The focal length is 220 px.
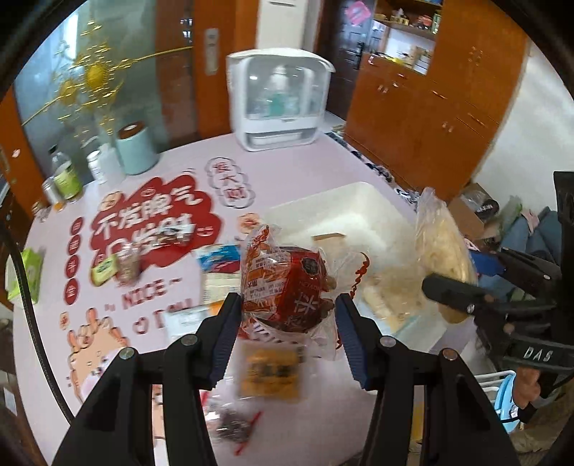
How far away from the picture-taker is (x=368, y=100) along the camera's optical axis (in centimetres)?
165.8

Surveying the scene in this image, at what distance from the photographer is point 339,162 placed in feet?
1.99

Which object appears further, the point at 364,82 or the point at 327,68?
the point at 364,82

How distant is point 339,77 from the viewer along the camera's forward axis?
89.48 inches

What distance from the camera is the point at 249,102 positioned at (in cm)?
47.3

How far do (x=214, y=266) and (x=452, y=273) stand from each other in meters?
0.34

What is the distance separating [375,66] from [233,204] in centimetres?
199.7

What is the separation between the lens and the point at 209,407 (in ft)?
0.77

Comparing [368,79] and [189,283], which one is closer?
[189,283]

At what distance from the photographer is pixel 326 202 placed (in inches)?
16.10

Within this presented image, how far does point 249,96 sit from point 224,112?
19.3 centimetres

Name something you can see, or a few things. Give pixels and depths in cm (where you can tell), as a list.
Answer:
- pink table (287, 172): 55.3 cm
- red-and-clear snack packet (287, 283)
- blue-white packet (219, 265): 36.3 cm
- orange packet (271, 373): 24.4 cm
- mint canister (136, 147): 45.0 cm
- white bin (344, 208): 45.1 cm

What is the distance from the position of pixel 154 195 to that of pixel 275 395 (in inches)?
19.46

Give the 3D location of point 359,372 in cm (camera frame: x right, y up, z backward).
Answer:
(2.6, -4.6, -6.5)

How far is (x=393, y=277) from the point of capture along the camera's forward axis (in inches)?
13.73

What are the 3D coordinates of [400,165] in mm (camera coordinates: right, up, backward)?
(1036, 699, -1707)

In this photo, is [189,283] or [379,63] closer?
[189,283]

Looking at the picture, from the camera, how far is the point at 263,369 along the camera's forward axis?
0.25 metres
